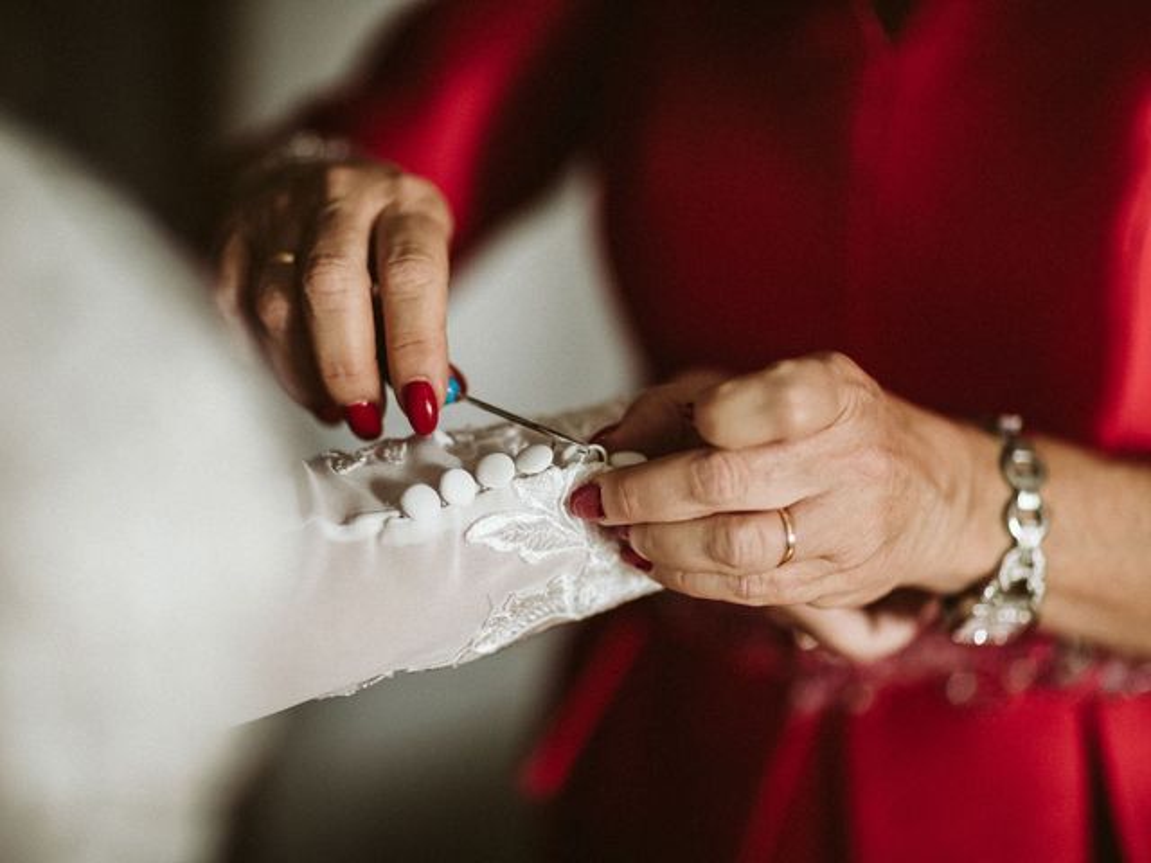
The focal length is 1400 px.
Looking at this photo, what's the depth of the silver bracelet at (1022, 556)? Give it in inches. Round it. 18 inches
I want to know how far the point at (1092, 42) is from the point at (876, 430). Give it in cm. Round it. 17 centimetres
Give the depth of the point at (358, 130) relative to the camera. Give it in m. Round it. 0.61 metres
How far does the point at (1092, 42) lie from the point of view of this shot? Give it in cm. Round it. 47 centimetres
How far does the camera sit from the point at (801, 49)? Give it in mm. 517 millimetres
